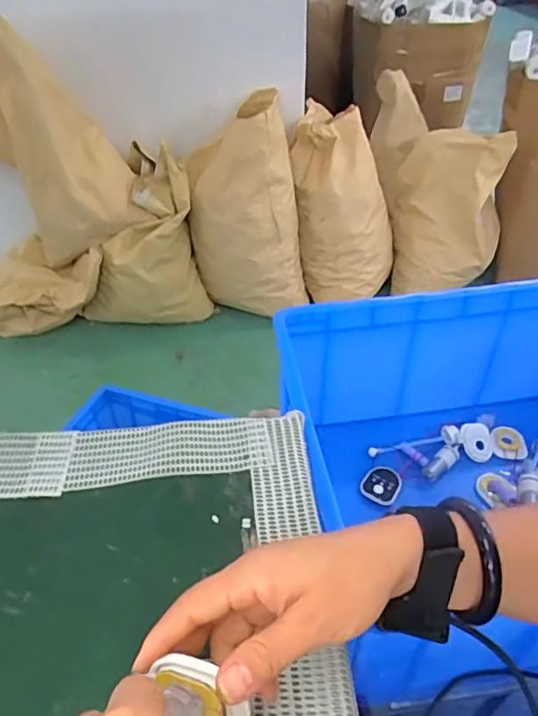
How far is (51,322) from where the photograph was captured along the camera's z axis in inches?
68.86

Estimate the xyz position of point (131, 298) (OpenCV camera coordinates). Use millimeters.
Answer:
(-434, -189, 1703)

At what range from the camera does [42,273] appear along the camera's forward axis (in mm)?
1698

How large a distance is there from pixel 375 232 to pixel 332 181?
0.709 feet

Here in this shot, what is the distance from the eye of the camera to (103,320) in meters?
1.827

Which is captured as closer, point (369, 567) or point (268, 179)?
point (369, 567)

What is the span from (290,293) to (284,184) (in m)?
0.341

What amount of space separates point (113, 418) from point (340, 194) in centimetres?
90.3

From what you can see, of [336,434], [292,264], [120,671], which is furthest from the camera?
[292,264]

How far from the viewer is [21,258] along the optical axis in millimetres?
1783

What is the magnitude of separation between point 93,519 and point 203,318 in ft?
4.609

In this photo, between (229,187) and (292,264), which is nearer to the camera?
(229,187)

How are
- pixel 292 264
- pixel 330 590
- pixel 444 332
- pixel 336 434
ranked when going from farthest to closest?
1. pixel 292 264
2. pixel 336 434
3. pixel 444 332
4. pixel 330 590

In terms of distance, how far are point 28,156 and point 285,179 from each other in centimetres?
73.7

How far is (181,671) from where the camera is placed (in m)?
0.275

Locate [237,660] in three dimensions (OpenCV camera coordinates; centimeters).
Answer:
(-1.5, 14.6, 26.2)

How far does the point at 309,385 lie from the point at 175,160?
101.8cm

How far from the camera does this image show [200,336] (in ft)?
5.605

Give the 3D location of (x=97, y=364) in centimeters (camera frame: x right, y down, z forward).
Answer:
(-51.6, 2.0, 162.0)

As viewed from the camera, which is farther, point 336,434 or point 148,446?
point 336,434

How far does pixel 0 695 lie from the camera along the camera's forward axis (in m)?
0.333

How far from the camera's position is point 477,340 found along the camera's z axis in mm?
788

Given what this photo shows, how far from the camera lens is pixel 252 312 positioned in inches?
70.85
